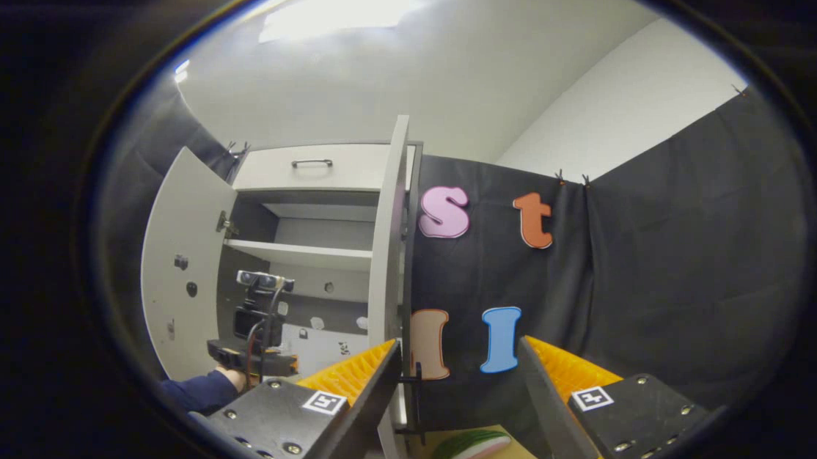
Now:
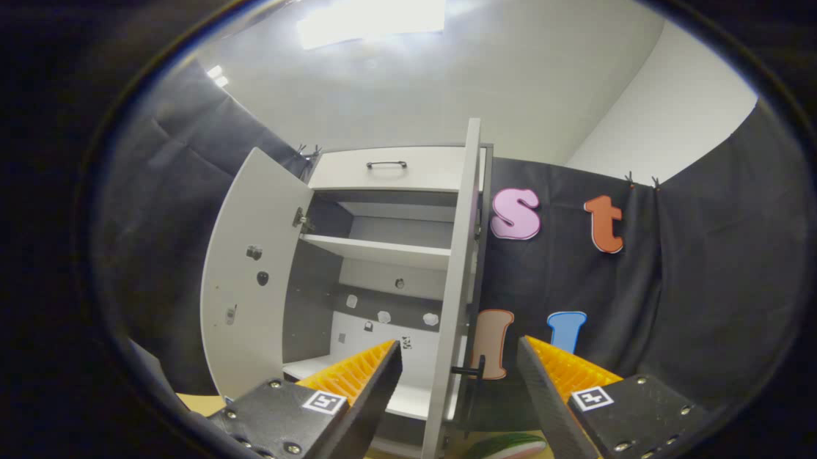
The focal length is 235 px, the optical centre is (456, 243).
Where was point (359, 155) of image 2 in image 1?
[284, 153]
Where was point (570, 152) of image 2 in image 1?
[500, 151]
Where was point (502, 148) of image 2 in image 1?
[431, 146]
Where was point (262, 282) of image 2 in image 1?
[192, 293]
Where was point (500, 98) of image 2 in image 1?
[435, 96]
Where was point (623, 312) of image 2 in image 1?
[558, 305]
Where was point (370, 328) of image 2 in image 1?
[305, 336]
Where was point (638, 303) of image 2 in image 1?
[572, 295]
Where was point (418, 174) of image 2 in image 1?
[342, 173]
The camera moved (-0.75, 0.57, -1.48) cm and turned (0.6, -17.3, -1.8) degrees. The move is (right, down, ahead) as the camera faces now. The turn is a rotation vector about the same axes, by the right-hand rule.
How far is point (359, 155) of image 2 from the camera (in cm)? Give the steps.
Same point in image 1: (284, 153)
Lens distortion: too large to triangulate
Depth by eye ~ 59.2 cm
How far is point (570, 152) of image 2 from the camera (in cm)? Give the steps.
Same point in image 1: (500, 151)
Lens distortion: too large to triangulate
Depth by eye ~ 208.7 cm
